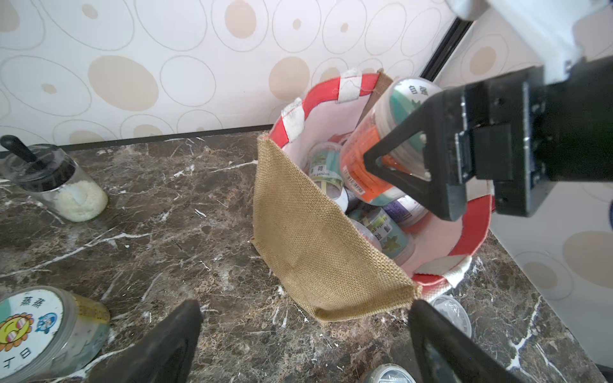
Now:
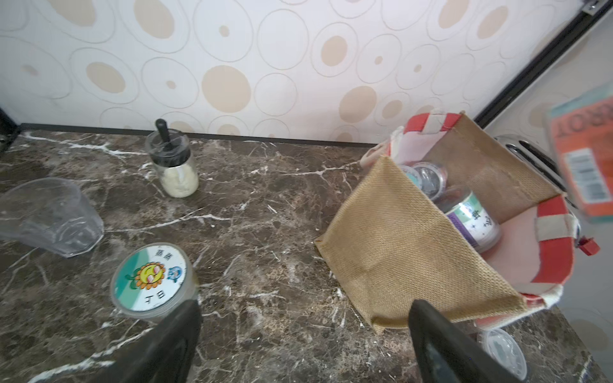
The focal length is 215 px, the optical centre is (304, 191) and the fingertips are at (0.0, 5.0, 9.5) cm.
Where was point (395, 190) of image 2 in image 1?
[286, 178]
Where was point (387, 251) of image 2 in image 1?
[302, 244]
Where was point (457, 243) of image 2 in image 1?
[349, 232]
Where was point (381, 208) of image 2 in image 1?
[283, 199]
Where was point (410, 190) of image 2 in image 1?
[297, 177]
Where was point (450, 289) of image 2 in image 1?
[361, 280]
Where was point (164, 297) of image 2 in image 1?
[31, 356]
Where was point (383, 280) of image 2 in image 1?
[306, 275]
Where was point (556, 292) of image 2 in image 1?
[460, 268]
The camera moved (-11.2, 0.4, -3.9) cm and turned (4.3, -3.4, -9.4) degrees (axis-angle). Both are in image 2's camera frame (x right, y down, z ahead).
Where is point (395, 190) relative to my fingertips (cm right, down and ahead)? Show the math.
Same point in image 1: (286, 178)
Lens distortion: small
Corrected for the turn = (286, 178) rotated by (-4.3, 3.4, 9.4) degrees = (300, 192)
Parallax in x = 300 - 395 = -95 px
Pixels from centre = 300 - 304 = -4 px
Depth = (focal length * move right - pixels from centre * move ahead) / parallax = (215 * (-11.2) - (-4) * (-3.9)) / (-95) = (-2408 - 15.6) / (-95) = -2423.6 / (-95) = 25.5 cm
Right of the camera = (x - centre x) * depth / focal length = (395 - 304) * 25.5 / 215 = 10.8 cm
Down from the camera = (y - centre y) * depth / focal length = (190 - 191) * 25.5 / 215 = -0.1 cm
From the fingertips = (right, down, depth) - fingertips = (10.8, -0.1, 25.5) - (0.0, 5.0, 9.5) = (10.8, -5.1, 16.0) cm
Between the fingers? no
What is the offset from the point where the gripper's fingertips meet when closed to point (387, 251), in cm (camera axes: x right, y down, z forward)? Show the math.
Same point in image 1: (302, 244)
Lens distortion: small
Corrected for the turn = (302, 244) rotated by (-4.3, 3.4, 9.4) degrees = (305, 261)
Parallax in x = 305 - 387 = -82 px
Pixels from centre = 305 - 304 = 1 px
Depth = (focal length * move right - pixels from centre * move ahead) / parallax = (215 * (-11.2) - 1 * (-3.9)) / (-82) = (-2408 - (-3.9)) / (-82) = -2404.1 / (-82) = 29.3 cm
Right of the camera: about 11.4 cm
Down from the camera: about 7.7 cm
From the fingertips = (right, down, depth) - fingertips = (11.4, 7.7, 29.3) - (0.0, 5.0, 9.5) = (11.4, 2.7, 19.8) cm
Between the fingers? no
